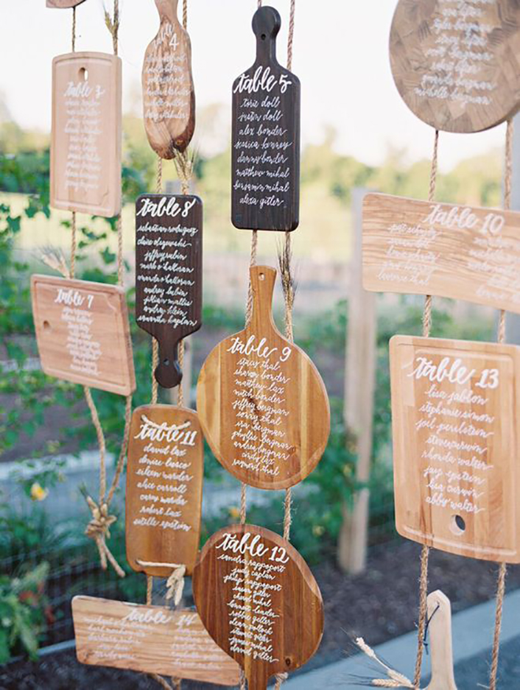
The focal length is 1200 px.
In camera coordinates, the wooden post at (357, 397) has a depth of 4.12 m.
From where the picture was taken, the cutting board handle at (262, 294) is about 2.14 m away.
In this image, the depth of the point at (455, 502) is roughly 2.00 m.
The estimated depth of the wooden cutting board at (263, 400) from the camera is 2.15 m.
